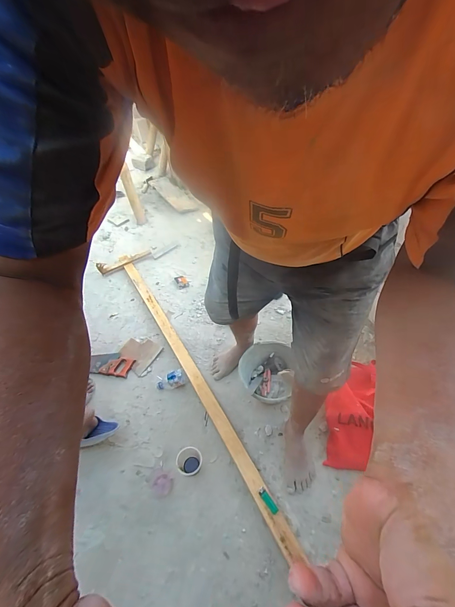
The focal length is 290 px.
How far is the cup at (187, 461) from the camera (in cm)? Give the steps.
Edge pixels: (189, 446), (189, 476)
Real span ~ 10.8 cm
Apparent span = 476 - 446 = 30 px
Distance = focal length * real span / apparent span = 290 * 10.8 / 30 = 104.4 cm
